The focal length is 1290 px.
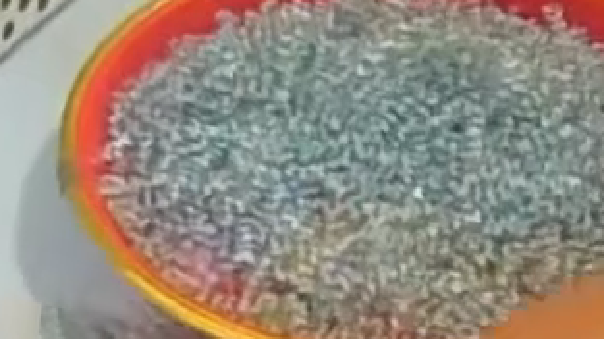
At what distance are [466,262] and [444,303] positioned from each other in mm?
21

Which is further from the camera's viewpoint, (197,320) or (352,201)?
(352,201)

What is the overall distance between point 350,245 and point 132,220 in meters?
0.069

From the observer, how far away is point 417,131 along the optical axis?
425mm

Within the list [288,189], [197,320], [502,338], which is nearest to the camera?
[502,338]

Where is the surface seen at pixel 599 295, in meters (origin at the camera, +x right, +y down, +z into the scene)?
(0.064, 0.027, 0.276)

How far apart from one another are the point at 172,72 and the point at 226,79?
21mm

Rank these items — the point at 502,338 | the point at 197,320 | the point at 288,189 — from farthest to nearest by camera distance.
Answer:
the point at 288,189, the point at 197,320, the point at 502,338

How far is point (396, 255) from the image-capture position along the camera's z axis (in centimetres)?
39.5

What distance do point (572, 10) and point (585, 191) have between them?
0.322 feet

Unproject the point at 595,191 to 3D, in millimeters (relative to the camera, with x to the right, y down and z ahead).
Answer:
(93, 7, 408)

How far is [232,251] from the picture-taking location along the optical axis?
399mm

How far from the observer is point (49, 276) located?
0.407 m

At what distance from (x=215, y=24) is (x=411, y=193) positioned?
0.322 ft

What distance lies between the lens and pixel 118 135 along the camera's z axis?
0.434 meters

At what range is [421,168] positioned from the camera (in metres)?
0.418

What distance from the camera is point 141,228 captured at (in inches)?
16.02

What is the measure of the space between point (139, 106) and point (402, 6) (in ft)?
0.348

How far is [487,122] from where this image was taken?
1.391 feet

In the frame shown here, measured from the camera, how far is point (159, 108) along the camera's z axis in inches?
17.01

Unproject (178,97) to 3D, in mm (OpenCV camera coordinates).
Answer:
(-41, -24, 431)

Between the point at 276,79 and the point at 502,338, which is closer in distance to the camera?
the point at 502,338

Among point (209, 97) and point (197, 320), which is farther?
point (209, 97)
